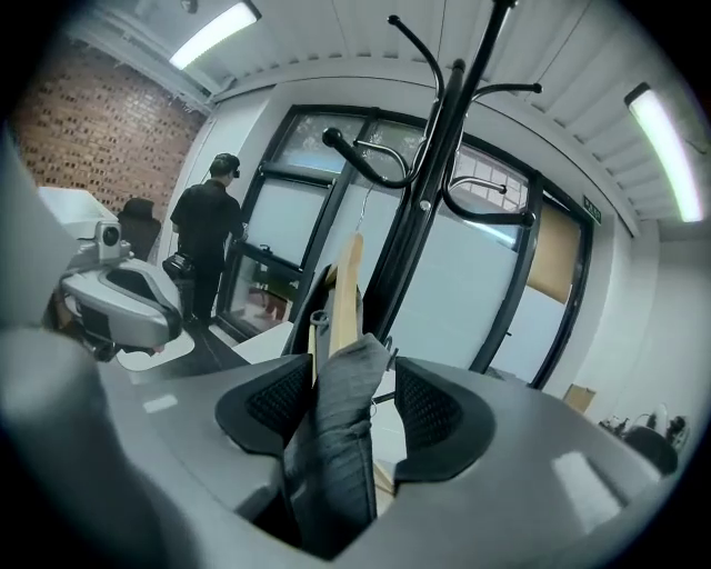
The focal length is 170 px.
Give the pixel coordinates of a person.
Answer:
(211,246)

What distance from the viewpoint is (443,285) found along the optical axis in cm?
122.4

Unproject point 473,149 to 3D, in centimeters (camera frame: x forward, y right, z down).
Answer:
(106.9, 106.1, -116.5)

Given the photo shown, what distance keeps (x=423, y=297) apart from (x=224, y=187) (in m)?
1.62

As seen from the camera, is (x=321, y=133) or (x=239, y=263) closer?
(x=321, y=133)

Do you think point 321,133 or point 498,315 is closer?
point 498,315

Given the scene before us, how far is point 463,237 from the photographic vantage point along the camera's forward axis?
46.02 inches

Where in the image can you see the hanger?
[347, 290]

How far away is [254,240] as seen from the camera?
4.963 feet

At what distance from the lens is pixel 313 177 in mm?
1299

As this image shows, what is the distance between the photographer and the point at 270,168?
137.6 cm

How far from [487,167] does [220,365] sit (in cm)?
217.3

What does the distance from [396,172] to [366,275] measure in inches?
35.79

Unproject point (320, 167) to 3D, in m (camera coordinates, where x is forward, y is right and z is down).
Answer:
(1.342, -0.313, -1.031)

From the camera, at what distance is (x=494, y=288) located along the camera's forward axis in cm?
112.8

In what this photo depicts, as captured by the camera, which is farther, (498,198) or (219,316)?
(219,316)

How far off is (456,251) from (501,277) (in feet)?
1.51

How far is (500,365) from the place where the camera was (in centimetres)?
110.5

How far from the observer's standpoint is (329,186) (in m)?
1.29
